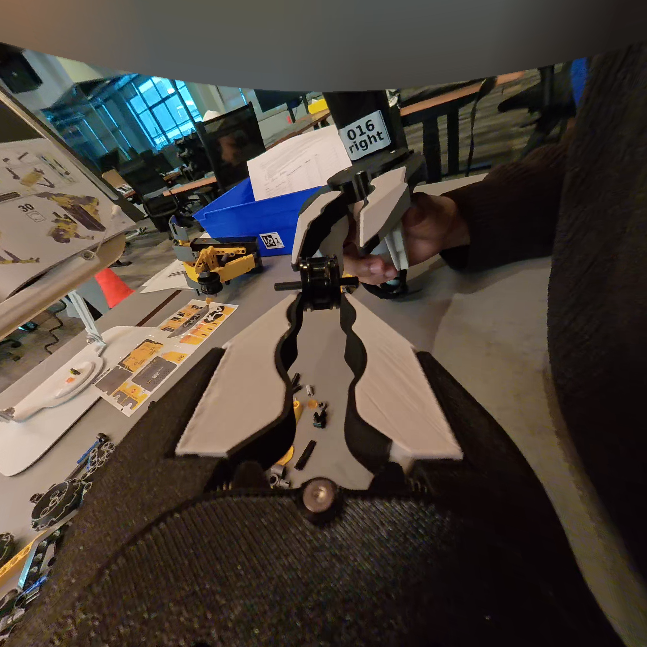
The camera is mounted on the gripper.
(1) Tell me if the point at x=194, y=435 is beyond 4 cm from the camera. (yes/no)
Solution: Yes.
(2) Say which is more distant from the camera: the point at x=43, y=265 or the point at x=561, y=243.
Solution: The point at x=43, y=265.
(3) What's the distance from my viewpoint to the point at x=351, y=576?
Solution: 4.2 cm.
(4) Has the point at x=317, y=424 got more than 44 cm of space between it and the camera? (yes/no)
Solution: No.
